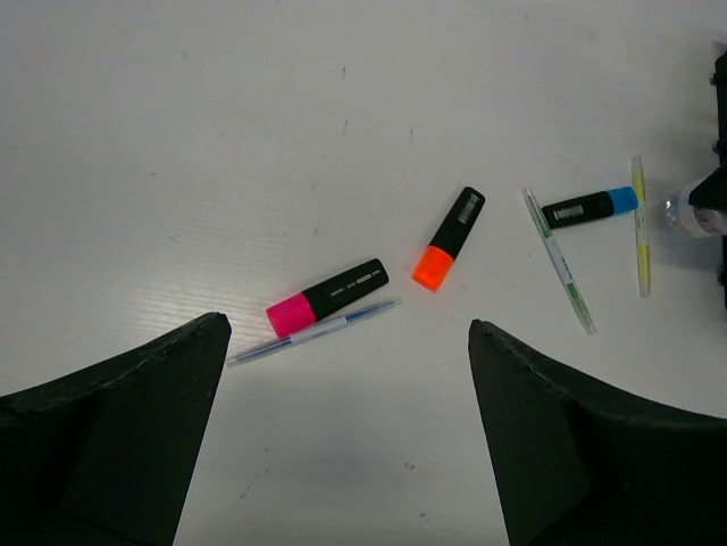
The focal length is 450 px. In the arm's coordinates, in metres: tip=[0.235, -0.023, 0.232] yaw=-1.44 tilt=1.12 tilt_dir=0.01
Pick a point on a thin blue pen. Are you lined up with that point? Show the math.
Thin blue pen: at (332, 324)
Going straight down, the gripper lands at: (292, 356)
Offset right in the image ≈ 0.032 m
Offset up in the image ≈ 0.026 m
Image right, in the arm's axes = (cos(yaw), sin(yaw)) = (cos(-1.44), sin(-1.44)) = (0.130, -0.991)
Image up, in the arm's axes = (-sin(yaw), cos(yaw)) = (0.991, 0.130)
Move = offset right × image right + offset up × image up = 0.032 × (0.130, -0.991) + 0.026 × (0.991, 0.130) = (0.030, -0.028) m
New position = tip + move = (0.235, -0.023) + (0.030, -0.028) = (0.265, -0.051) m
Distance to move = √(0.030² + (-0.028)²) = 0.041 m
Lined up (within 0.02 m)? 0.041 ≥ 0.02, so no
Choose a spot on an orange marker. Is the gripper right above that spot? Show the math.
Orange marker: at (450, 238)
Going straight down, the gripper lands at: (292, 356)
Offset right in the image ≈ 0.134 m
Offset up in the image ≈ 0.104 m
Image right, in the arm's axes = (cos(yaw), sin(yaw)) = (cos(-1.44), sin(-1.44)) = (0.130, -0.991)
Image up, in the arm's axes = (-sin(yaw), cos(yaw)) = (0.991, 0.130)
Move = offset right × image right + offset up × image up = 0.134 × (0.130, -0.991) + 0.104 × (0.991, 0.130) = (0.120, -0.119) m
New position = tip + move = (0.235, -0.023) + (0.120, -0.119) = (0.355, -0.142) m
Distance to move = √(0.120² + (-0.119)²) = 0.169 m
Lined up (within 0.02 m)? 0.169 ≥ 0.02, so no
